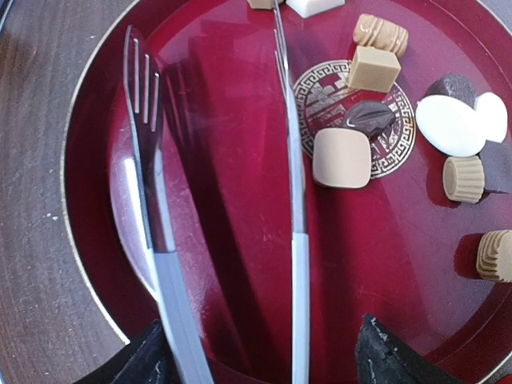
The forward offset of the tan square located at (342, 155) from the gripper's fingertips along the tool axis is 4.9 cm.
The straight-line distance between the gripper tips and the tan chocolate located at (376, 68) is 13.0 cm.
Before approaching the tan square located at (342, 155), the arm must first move 3.4 cm right and 5.5 cm up.
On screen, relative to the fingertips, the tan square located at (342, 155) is higher.
